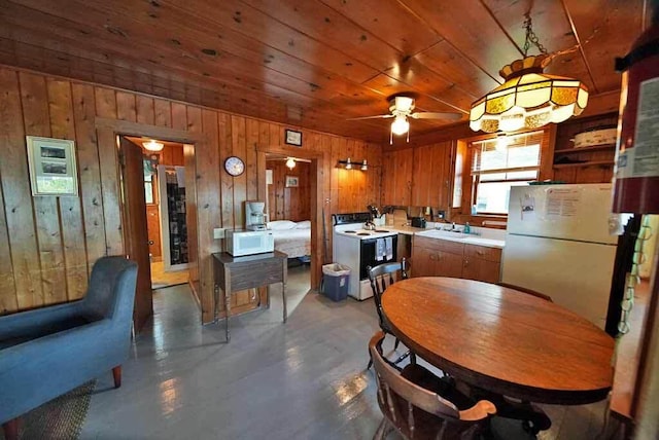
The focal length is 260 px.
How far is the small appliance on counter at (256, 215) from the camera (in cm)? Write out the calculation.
Endpoints: (256, 200), (256, 230)
Physical span ≈ 34.3 cm
Apparent span = 230 - 200 = 30 px
Depth = focal length · physical span / apparent span = 260 · 34.3 / 30 = 297.3 cm
